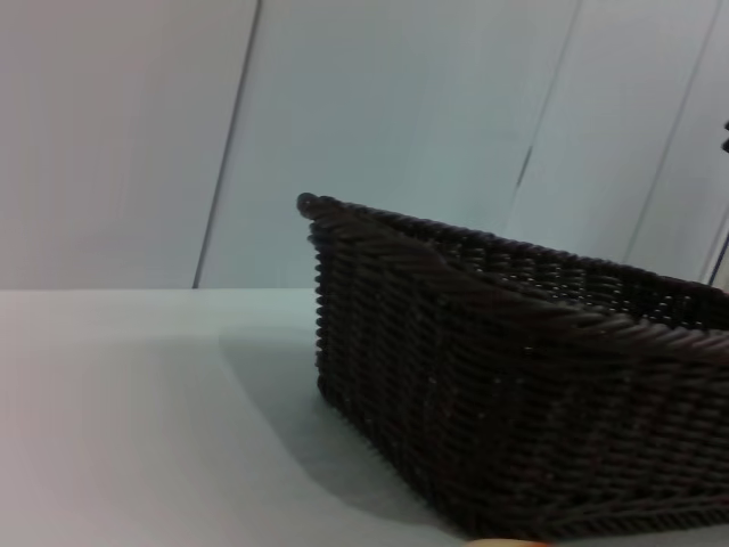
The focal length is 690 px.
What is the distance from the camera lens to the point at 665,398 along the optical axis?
290 mm

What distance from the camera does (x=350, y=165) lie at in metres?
0.576

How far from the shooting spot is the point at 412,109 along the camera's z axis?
0.593 metres

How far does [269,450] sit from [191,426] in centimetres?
3.9

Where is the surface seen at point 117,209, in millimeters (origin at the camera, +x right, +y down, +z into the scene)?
(-161, -45, 470)

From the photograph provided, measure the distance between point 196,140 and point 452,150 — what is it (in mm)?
254

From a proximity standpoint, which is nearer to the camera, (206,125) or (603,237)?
(206,125)

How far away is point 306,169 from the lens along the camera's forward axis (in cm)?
55.1

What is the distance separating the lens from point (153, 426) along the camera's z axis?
0.326m

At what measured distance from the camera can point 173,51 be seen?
45.3 centimetres

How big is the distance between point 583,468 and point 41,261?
34.9 centimetres

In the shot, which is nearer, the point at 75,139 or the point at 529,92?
the point at 75,139

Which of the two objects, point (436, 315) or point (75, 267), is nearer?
point (436, 315)

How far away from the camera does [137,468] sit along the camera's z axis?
0.955ft

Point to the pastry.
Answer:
(501, 543)

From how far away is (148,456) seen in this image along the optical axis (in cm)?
30.1

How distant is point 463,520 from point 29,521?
0.174m

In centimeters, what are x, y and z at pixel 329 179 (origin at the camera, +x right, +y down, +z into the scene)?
(-2.2, -8.0, 56.9)
